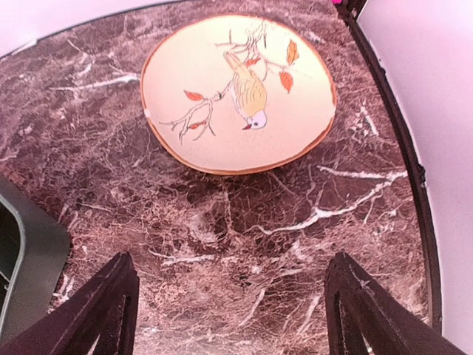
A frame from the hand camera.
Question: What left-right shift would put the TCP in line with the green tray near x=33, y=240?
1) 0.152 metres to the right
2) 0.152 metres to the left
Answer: 2

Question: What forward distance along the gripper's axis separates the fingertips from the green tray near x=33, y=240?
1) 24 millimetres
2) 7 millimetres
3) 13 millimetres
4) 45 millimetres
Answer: 4

